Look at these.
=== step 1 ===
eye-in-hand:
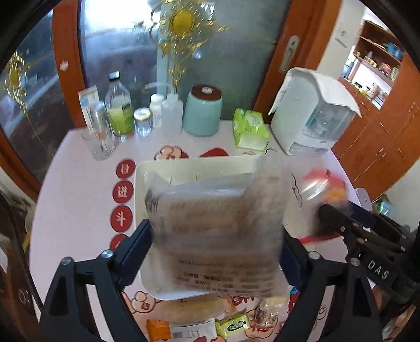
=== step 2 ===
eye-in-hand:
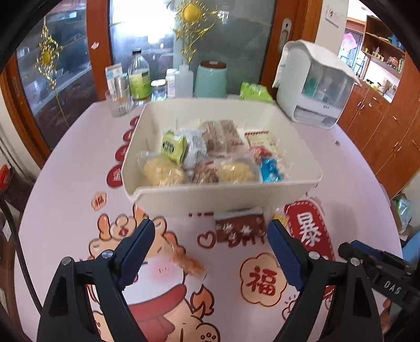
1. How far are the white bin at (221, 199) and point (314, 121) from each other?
Approximately 0.525 m
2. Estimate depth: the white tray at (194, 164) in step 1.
Approximately 0.331 m
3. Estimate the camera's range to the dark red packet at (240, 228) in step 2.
Approximately 0.240 m
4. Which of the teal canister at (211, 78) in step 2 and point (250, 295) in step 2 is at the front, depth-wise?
Point (250, 295) in step 2
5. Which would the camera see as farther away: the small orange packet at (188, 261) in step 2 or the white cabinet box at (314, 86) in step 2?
The white cabinet box
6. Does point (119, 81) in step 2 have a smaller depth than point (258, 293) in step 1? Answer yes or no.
No
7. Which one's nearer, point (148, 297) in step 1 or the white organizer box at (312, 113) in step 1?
Point (148, 297) in step 1
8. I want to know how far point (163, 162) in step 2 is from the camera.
Approximately 0.251 m
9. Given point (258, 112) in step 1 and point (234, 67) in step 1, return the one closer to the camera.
Point (234, 67) in step 1
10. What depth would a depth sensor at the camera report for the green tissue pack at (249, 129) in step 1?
Approximately 0.446 m
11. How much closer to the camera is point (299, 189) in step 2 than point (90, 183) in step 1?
0.103 m
